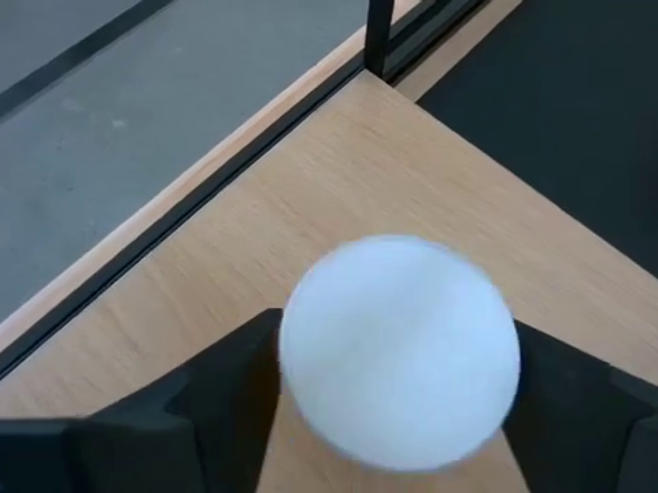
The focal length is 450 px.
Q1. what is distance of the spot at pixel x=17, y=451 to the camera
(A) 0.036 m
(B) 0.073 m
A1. A

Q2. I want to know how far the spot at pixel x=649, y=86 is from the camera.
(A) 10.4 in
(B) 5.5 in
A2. A

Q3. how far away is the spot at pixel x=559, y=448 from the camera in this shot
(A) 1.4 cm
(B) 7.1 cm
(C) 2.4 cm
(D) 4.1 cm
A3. B

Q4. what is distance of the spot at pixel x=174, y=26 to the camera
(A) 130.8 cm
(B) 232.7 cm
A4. A

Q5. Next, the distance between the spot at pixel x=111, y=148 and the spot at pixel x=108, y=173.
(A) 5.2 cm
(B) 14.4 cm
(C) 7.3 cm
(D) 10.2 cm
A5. C

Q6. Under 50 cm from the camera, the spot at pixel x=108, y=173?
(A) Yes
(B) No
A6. B

